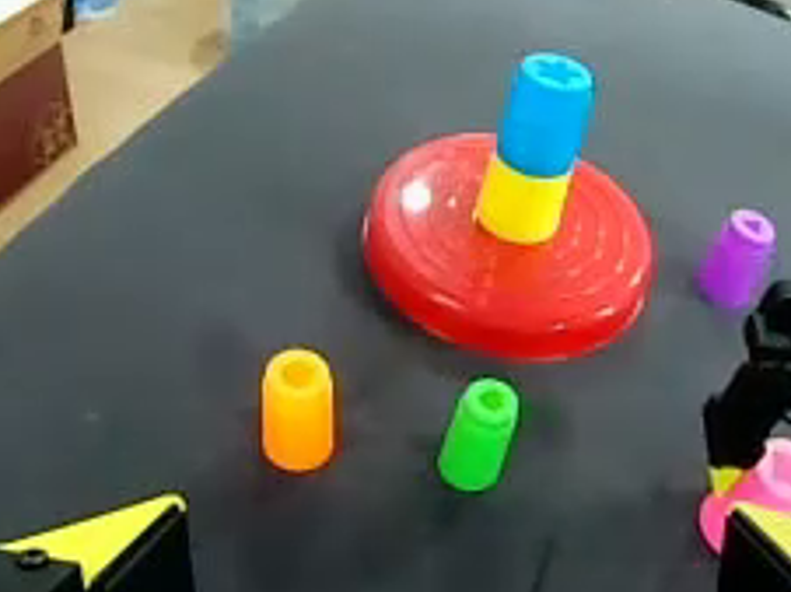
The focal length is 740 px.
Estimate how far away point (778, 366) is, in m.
0.24
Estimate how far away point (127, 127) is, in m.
1.71
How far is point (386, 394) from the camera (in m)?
0.36
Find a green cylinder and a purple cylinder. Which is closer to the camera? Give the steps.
Green cylinder: at (481, 432), depth ≈ 29.7 cm
Purple cylinder: at (736, 267), depth ≈ 43.8 cm
Depths: 29.7 < 43.8
Closer: green cylinder
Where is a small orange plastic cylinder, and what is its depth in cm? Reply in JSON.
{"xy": [295, 390], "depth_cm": 28.5}
